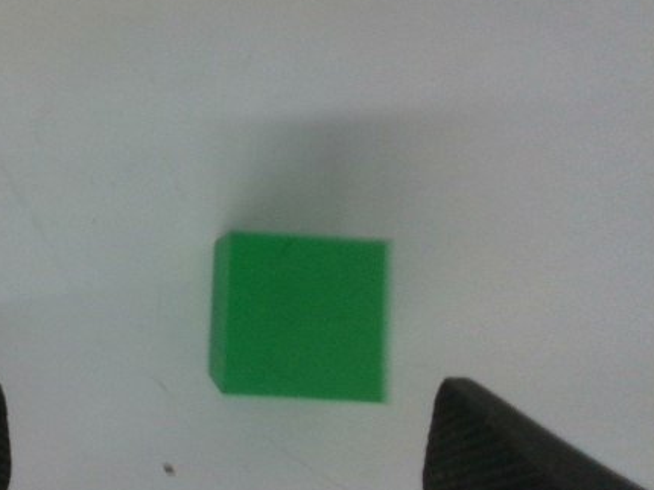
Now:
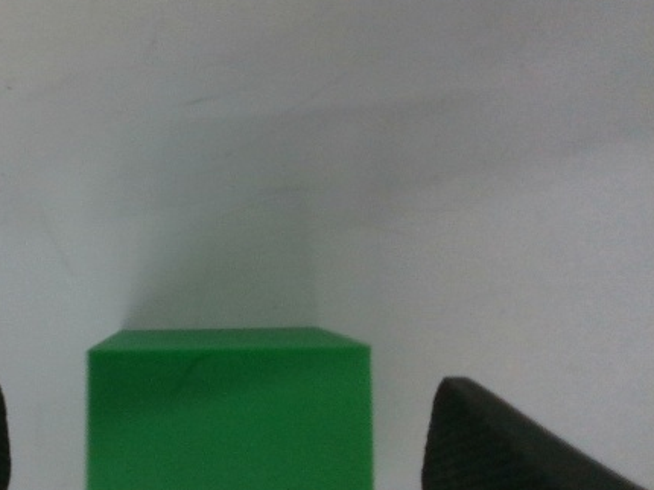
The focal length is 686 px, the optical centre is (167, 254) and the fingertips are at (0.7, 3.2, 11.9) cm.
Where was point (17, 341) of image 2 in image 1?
[149, 244]
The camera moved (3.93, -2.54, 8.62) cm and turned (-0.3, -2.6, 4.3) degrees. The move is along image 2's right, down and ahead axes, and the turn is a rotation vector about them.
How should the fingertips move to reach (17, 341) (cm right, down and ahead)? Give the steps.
In image 1: (149, 244)
Lens distortion: small
Without the rotation = (149, 244) rotated by (0.3, 2.6, -4.3) degrees = (179, 241)
Disparity in x = 179 - 17 = 162 px
Pixels from centre = 179 - 167 = 12 px
Depth = (focal length × move right - pixels from centre × move ahead) / disparity = (686 × 3.93 - 12 × 8.62) / 162 = (2695.98 - 103.44) / 162 = 2592.54 / 162 = 16.0 cm
Right of the camera = (x - centre x) × depth / focal length = (17 - 167) × 16.0 / 686 = -3.5 cm
Down from the camera = (y - centre y) × depth / focal length = (341 - 254) × 16.0 / 686 = 2.0 cm
Offset = (right, down, depth) - fingertips = (-3.5, 2.0, 16.0) - (0.7, 3.2, 11.9) = (-4.2, -1.2, 4.1) cm
Between the fingers? no
